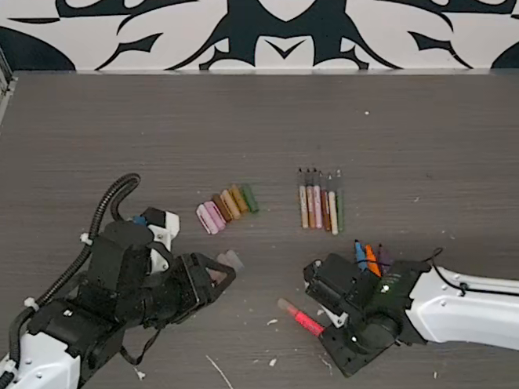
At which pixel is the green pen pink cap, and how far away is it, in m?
(341, 204), 1.024 m
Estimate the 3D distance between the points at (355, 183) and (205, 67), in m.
0.424
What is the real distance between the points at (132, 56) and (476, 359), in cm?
85.0
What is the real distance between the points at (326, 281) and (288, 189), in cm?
35.3
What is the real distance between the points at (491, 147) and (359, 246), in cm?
35.2
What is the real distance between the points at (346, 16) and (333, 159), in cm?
29.4
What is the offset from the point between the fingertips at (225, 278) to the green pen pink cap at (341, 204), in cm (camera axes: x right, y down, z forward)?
18.8, -7.9, 20.2
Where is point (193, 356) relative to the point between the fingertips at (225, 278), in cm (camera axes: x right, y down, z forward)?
-5.0, 12.6, 4.9
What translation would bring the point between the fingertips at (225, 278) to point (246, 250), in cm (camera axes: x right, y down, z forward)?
2.6, -1.0, 15.0
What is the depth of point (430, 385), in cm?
84.6
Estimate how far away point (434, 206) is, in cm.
104.1
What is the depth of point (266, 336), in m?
0.890
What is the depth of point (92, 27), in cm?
118.5
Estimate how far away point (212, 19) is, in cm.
117.3
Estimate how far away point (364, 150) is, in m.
1.143
